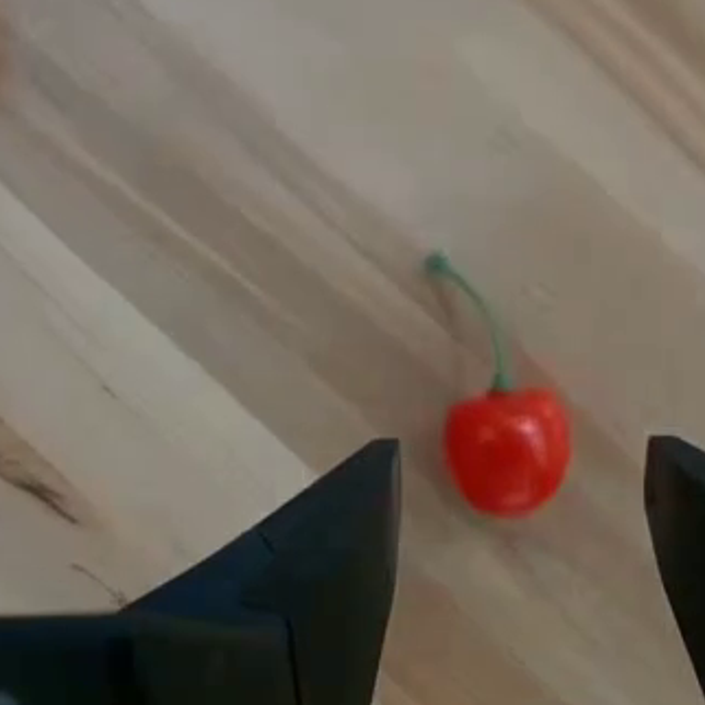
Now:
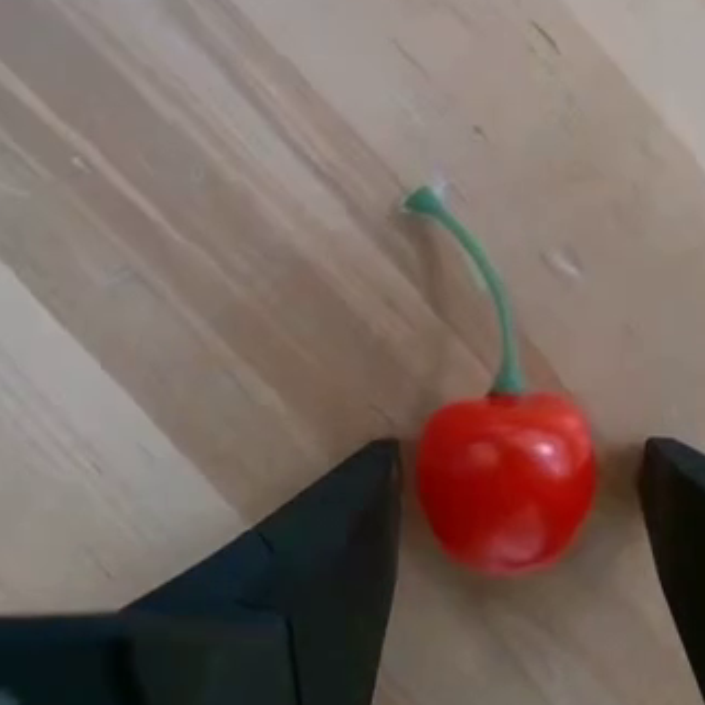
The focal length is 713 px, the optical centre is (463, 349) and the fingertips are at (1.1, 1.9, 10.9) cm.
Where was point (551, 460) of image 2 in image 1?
[534, 435]
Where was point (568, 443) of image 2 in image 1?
[546, 422]
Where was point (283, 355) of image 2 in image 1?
[353, 378]
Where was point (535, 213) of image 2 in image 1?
[516, 262]
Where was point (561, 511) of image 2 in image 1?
[546, 470]
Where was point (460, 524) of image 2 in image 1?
[477, 485]
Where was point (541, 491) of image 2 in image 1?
[529, 457]
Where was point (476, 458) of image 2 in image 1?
[482, 437]
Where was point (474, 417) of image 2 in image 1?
[478, 408]
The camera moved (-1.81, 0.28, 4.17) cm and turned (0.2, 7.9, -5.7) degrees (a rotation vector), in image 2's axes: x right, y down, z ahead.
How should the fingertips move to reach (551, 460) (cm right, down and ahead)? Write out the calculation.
In image 1: (534, 435)
Lens distortion: small
Without the rotation = (534, 435) rotated by (-0.2, -7.9, 5.7) degrees = (427, 439)
Disparity in x = 427 - 551 = -124 px
Pixels from centre = 427 - 463 = -36 px
Depth = (focal length × move right - pixels from centre × move ahead) / disparity = (713 × (-1.81) - (-36) × 4.17) / (-124) = (-1290.53 - (-150.12)) / (-124) = -1140.41 / (-124) = 9.2 cm
Right of the camera = (x - centre x) × depth / focal length = (551 - 463) × 9.2 / 713 = 1.1 cm
Down from the camera = (y - centre y) × depth / focal length = (460 - 349) × 9.2 / 713 = 1.4 cm
From the fingertips = (right, down, depth) - fingertips = (1.1, 1.4, 9.2) - (1.1, 1.9, 10.9) = (0.0, -0.5, -1.7) cm
Between the fingers? yes
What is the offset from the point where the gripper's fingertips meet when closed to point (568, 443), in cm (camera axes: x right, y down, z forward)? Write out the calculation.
In image 1: (546, 422)
Lens distortion: small
Without the rotation = (546, 422) rotated by (-0.2, -7.9, 5.7) degrees = (440, 427)
Disparity in x = 440 - 568 = -128 px
Pixels from centre = 440 - 463 = -23 px
Depth = (focal length × move right - pixels from centre × move ahead) / disparity = (713 × (-1.81) - (-23) × 4.17) / (-128) = (-1290.53 - (-95.91)) / (-128) = -1194.62 / (-128) = 9.3 cm
Right of the camera = (x - centre x) × depth / focal length = (568 - 463) × 9.3 / 713 = 1.4 cm
Down from the camera = (y - centre y) × depth / focal length = (443 - 349) × 9.3 / 713 = 1.2 cm
From the fingertips = (right, down, depth) - fingertips = (1.4, 1.2, 9.3) - (1.1, 1.9, 10.9) = (0.3, -0.7, -1.6) cm
Between the fingers? maybe
